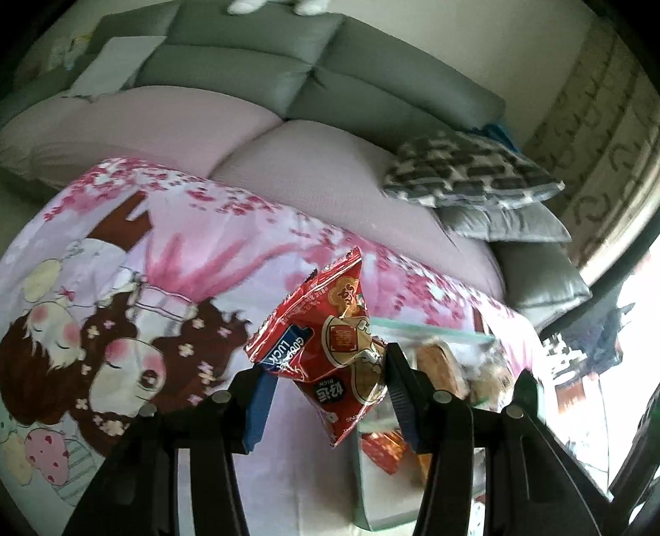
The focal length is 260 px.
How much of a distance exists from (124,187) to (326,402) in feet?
1.348

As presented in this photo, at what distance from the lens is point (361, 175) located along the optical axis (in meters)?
0.556

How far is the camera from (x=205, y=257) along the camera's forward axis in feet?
0.927

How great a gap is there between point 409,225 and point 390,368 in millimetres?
450

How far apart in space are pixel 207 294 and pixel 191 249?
0.069m

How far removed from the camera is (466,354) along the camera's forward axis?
34.4 cm

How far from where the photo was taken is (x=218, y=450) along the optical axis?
49 mm

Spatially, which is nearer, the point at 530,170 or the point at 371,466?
the point at 371,466

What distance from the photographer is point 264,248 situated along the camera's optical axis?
1.073ft

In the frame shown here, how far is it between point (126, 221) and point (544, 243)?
916 mm

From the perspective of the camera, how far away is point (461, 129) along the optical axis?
829 mm

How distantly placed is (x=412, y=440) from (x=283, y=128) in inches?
31.36

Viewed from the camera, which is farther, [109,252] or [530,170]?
[530,170]

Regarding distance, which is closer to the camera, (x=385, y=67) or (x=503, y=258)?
(x=503, y=258)

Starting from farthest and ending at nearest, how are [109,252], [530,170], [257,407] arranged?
1. [530,170]
2. [109,252]
3. [257,407]

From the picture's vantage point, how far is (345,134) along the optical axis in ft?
2.544

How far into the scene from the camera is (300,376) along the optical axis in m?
0.096

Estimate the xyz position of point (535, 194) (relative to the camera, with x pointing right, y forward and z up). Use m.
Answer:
(0.446, 0.405, 0.168)

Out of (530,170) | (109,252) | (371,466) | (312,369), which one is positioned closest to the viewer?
(312,369)

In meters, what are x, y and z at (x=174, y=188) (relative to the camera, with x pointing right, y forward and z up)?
(-0.241, 0.332, 0.128)

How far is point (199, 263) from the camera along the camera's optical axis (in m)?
0.275

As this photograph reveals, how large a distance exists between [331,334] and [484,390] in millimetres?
267

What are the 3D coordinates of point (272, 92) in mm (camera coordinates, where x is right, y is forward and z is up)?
(-209, 756, 645)
